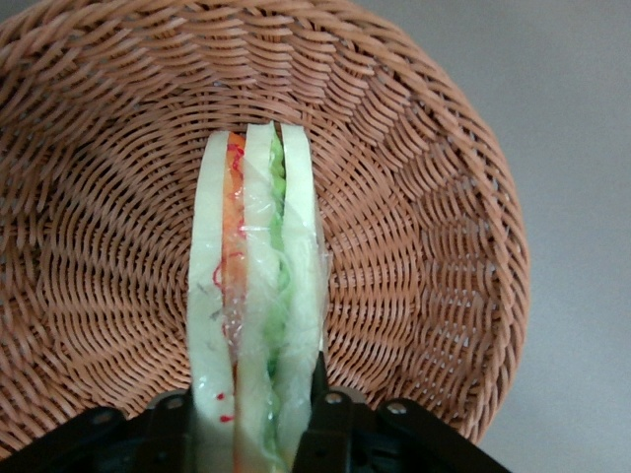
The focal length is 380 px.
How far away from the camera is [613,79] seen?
0.225 metres

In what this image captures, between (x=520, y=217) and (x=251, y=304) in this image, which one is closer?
(x=251, y=304)

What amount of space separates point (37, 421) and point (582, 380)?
33.9cm

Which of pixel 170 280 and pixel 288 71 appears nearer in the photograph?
pixel 288 71

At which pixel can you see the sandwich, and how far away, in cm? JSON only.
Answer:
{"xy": [250, 266], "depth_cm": 13.4}

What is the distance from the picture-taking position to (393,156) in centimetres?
20.2

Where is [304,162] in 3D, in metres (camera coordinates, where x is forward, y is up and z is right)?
(0.166, 0.034, -0.006)

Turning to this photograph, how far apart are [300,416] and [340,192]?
0.120 m

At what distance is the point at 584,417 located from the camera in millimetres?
268

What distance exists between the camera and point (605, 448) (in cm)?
27.4

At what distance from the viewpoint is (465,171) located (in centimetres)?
17.5

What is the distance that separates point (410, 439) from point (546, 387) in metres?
0.217

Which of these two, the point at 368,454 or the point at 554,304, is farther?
the point at 554,304

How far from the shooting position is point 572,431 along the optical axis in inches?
10.61

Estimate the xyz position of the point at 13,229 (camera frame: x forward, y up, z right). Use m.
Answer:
(0.194, 0.006, -0.156)

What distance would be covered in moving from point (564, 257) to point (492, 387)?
10.9 cm

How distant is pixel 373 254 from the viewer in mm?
215

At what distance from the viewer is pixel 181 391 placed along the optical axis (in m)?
0.123
